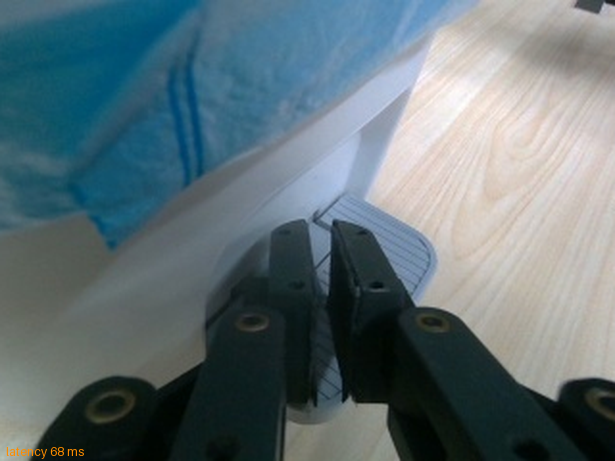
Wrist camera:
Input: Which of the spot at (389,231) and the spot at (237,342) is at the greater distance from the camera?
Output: the spot at (389,231)
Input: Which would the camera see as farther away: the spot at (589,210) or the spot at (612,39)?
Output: the spot at (612,39)
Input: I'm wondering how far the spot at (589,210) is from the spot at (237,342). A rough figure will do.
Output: 21 cm
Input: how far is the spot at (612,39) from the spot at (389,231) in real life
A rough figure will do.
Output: 34 cm
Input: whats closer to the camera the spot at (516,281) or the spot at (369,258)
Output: the spot at (369,258)
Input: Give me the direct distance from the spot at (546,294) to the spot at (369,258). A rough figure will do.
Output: 12 cm
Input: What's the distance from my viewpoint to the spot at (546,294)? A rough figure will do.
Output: 17 cm
